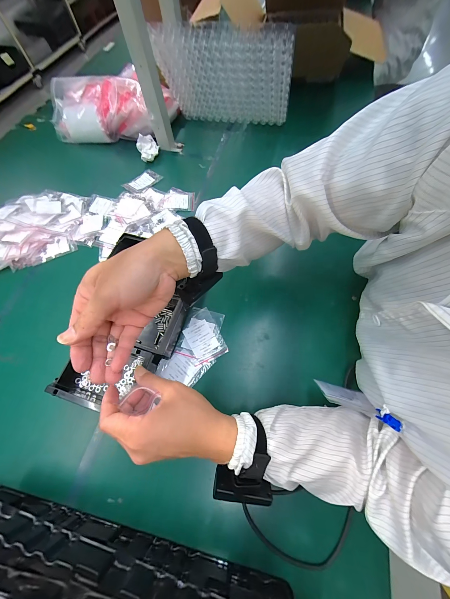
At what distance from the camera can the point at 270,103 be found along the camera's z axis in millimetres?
588

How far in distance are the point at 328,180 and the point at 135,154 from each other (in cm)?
63.7

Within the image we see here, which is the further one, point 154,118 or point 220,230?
point 154,118

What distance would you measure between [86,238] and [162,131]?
38.5cm

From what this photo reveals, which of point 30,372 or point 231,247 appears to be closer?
point 231,247

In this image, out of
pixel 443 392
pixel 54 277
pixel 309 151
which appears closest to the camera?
pixel 443 392

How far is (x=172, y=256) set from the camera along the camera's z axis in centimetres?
25.2

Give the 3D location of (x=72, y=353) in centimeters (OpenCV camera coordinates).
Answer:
(-16.3, 5.8, 23.9)

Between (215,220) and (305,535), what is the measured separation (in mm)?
436

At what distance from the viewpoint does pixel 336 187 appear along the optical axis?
262 mm

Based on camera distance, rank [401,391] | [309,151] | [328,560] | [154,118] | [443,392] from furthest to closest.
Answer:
1. [154,118]
2. [328,560]
3. [309,151]
4. [401,391]
5. [443,392]

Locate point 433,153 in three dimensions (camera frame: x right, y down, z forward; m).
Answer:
(0.170, -0.120, 0.182)

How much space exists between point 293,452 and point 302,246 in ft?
0.905

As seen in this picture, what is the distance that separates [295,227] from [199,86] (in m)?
0.570

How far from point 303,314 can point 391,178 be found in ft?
0.875

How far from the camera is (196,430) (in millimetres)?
244

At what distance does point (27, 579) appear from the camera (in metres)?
0.217

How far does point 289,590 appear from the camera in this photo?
0.280 metres

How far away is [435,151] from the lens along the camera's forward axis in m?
0.181

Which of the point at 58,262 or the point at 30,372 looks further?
the point at 58,262

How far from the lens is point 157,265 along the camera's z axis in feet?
0.776

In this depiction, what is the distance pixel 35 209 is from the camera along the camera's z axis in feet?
1.801

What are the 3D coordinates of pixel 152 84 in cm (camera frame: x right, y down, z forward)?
(-18.6, -54.7, 56.7)
